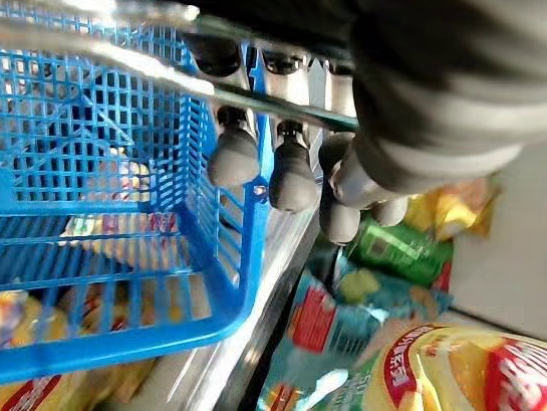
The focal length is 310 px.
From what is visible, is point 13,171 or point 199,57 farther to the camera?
point 13,171

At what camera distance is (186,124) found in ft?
1.290

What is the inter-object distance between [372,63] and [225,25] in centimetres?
3.9

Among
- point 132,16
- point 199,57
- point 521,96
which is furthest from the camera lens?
point 199,57

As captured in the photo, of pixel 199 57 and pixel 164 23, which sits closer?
pixel 164 23

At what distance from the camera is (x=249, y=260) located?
0.821 ft

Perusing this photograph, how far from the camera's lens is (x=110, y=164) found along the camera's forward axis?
0.398 m

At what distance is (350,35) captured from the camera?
0.205 ft

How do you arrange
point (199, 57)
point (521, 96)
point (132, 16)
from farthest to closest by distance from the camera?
point (199, 57), point (132, 16), point (521, 96)

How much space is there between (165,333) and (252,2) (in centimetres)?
24.0

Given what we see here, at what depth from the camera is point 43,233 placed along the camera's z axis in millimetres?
364

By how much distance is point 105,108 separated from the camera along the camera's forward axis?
372mm

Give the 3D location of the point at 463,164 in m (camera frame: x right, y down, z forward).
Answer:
(0.042, -0.009, 0.067)

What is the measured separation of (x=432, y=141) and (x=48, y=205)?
1.447 ft

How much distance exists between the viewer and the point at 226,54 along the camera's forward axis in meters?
0.106

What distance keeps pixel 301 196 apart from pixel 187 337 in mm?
186

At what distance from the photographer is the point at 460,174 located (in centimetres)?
7.1

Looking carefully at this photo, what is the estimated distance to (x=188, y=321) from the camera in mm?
271

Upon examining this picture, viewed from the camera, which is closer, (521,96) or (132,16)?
(521,96)

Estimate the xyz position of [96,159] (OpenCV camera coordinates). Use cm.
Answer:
(-20.7, -5.4, 38.5)

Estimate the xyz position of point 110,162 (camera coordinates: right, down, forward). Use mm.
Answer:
(-198, -52, 397)

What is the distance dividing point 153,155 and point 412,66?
395 millimetres
